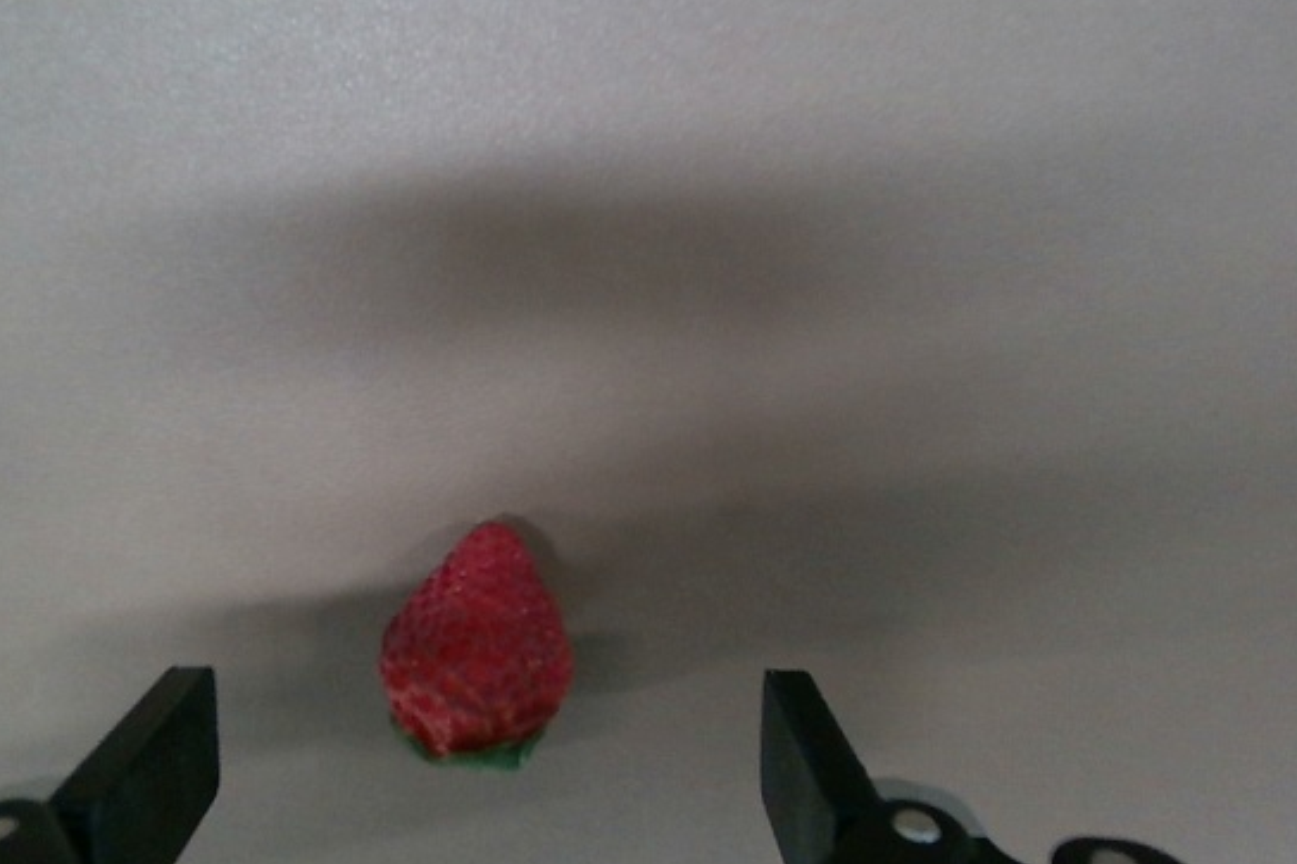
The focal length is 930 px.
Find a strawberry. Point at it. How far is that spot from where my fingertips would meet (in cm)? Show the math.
Where the fingertips would meet: at (492, 690), depth ~ 16.4 cm
Strawberry: at (477, 662), depth ~ 14.8 cm
Forward = object depth - fingertip depth = 14.8 - 16.4 = -1.6 cm
Right of the fingertips ~ -0.1 cm
Down from the fingertips ~ -1.0 cm
Total distance = sqrt(forward**2 + right**2 + down**2) = sqrt((-1.6)**2 + (-0.1)**2 + (-1.0)**2) = 1.9 cm
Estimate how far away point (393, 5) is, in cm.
14.6
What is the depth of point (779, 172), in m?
0.153
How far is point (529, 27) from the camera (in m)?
0.147
